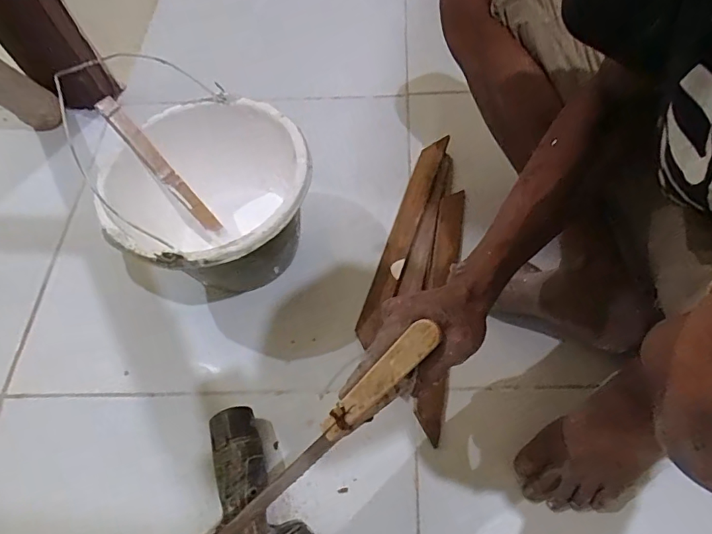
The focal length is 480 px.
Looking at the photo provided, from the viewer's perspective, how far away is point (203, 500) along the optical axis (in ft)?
1.705

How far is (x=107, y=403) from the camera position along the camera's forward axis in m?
0.589

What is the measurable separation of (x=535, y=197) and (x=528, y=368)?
0.749 ft

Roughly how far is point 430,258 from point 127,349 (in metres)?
0.401

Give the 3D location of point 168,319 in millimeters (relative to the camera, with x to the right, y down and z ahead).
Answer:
(-240, 69, 636)

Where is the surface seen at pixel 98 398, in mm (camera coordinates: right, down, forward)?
(-306, 158, 594)

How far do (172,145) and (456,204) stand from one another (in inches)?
14.63

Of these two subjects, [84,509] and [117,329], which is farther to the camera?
[117,329]

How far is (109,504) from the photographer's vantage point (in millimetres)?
529

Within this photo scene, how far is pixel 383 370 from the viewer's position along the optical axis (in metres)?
0.378

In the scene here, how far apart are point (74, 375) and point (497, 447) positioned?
1.681 feet

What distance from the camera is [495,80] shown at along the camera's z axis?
20.67 inches

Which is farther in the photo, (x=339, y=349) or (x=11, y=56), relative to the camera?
(x=11, y=56)

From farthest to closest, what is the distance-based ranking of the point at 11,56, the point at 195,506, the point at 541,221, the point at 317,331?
the point at 11,56, the point at 317,331, the point at 195,506, the point at 541,221

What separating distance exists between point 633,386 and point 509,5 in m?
0.420

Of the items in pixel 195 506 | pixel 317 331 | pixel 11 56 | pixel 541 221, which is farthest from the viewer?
pixel 11 56

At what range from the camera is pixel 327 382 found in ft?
1.884

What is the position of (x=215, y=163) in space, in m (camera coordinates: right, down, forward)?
(-0.182, -0.135, 0.650)

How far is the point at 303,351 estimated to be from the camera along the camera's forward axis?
1.965 ft

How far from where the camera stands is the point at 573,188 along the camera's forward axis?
0.420 m

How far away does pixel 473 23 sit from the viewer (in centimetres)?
52.5

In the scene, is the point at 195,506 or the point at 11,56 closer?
the point at 195,506

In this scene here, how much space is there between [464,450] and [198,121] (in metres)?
0.498
